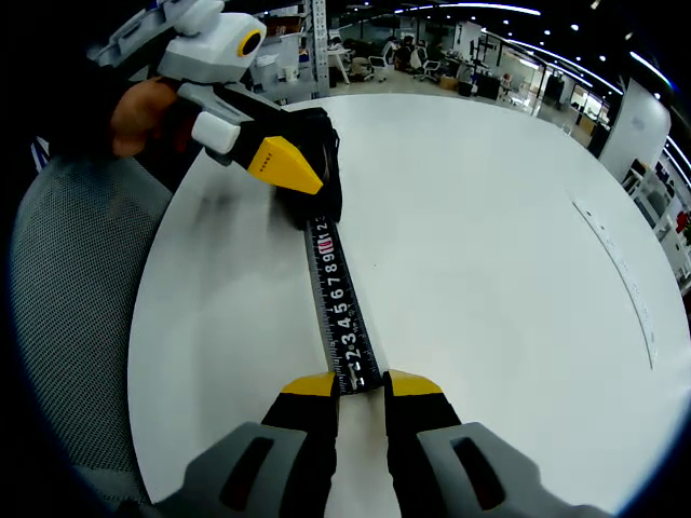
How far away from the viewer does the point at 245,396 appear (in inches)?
4.55

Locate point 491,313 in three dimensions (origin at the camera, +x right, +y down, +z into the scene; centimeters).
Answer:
(10.0, 3.5, 14.2)

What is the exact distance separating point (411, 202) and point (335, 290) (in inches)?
4.66

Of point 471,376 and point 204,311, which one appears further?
point 204,311

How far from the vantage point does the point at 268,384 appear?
12.1cm

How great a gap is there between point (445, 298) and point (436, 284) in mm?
12

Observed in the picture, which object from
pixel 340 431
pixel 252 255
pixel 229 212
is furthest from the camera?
pixel 229 212

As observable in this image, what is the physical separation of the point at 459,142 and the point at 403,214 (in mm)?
202

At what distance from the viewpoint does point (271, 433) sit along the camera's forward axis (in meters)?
0.054

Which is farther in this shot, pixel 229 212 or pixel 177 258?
pixel 229 212

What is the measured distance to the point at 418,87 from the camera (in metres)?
2.937

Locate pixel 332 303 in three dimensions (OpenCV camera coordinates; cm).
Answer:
(-1.3, 2.3, 13.7)

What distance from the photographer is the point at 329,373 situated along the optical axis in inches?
4.03

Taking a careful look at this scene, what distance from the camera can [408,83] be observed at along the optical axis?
3083mm

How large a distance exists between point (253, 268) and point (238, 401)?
0.334 feet

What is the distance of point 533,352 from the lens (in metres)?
0.122

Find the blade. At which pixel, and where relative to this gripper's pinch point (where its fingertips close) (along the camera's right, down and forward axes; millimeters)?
(337, 302), offset (-14, -39, 12)

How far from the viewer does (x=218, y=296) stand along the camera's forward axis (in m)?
0.156
